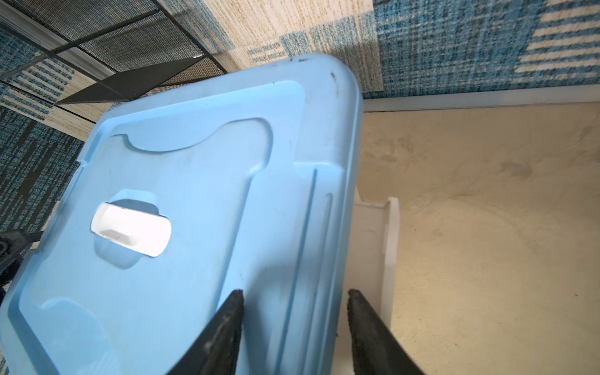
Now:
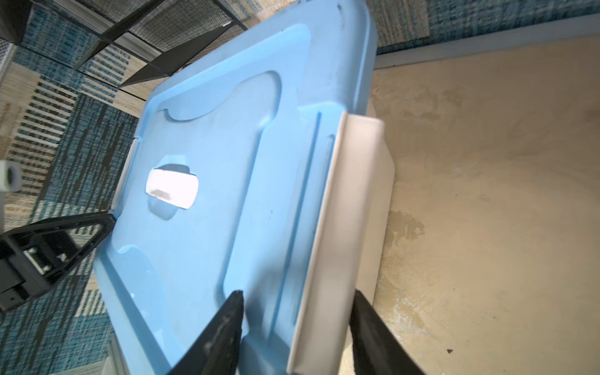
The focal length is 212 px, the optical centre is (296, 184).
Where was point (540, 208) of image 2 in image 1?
[480, 241]
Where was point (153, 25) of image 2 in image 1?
[110, 44]
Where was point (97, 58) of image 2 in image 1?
[29, 69]
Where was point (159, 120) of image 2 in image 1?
[115, 146]
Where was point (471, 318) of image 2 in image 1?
[437, 348]
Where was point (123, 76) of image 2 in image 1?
[62, 91]
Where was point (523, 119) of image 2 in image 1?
[460, 166]
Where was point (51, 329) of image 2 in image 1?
out of view
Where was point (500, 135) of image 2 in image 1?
[444, 178]
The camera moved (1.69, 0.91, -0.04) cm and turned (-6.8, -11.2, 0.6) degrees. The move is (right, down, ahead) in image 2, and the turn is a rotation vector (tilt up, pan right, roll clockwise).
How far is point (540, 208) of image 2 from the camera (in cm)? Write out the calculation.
In image 1: (480, 241)
Lens distortion: small
With the camera's turn undone = (480, 241) rotated by (6.8, 11.2, -0.6) degrees = (562, 222)
Disparity in x = 562 - 540 = 22 px
Pixels from centre = 562 - 296 = 266 px
Depth = (focal length * move right - pixels from centre * move ahead) / disparity = (212 * 1.69 - 266 * (-0.04)) / 22 = (358.28 - (-10.64)) / 22 = 368.92 / 22 = 16.8 cm
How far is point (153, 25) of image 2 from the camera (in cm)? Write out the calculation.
In image 1: (110, 44)
Lens distortion: small, but non-square pixels can throw off triangulation
Depth ≈ 45.1 cm
